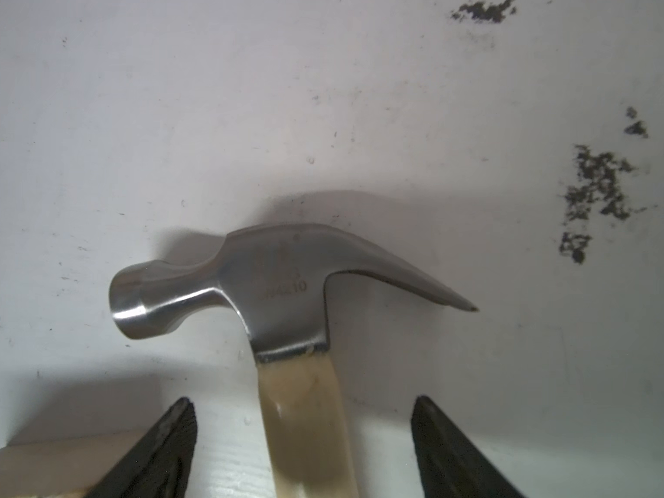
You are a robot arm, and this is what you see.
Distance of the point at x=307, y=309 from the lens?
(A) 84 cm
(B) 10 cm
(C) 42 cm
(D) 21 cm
B
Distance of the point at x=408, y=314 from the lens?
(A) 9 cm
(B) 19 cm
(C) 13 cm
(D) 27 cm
C
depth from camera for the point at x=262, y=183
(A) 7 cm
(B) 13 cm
B
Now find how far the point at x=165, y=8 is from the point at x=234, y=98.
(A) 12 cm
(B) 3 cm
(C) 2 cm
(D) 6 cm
D
